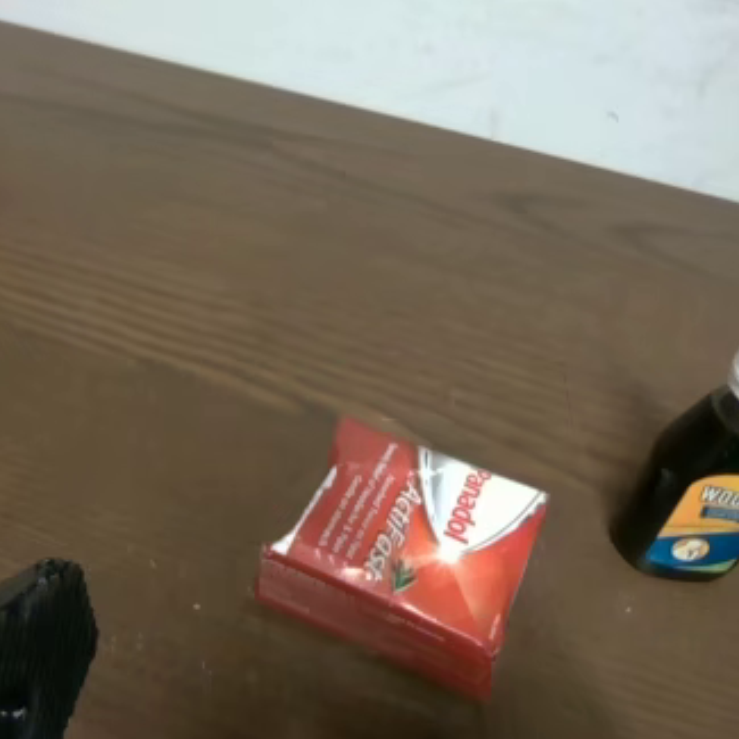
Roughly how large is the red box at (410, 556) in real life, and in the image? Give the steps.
True size ≈ 7.4 cm
Opposite edges: (304, 516), (512, 595)
Size in the image = √((512 − 304)² + (595 − 516)²) = 222 px
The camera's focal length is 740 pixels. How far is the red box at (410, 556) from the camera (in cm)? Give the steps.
Distance from the camera = focal length × true size / size in the image = 740 × 7.4 / 222 = 24.7 cm
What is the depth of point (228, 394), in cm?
33.9
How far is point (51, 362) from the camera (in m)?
0.337
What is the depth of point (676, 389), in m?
0.392
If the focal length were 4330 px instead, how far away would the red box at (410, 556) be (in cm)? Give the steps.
Distance from the camera = focal length × true size / size in the image = 4330 × 7.4 / 222 = 144.3 cm
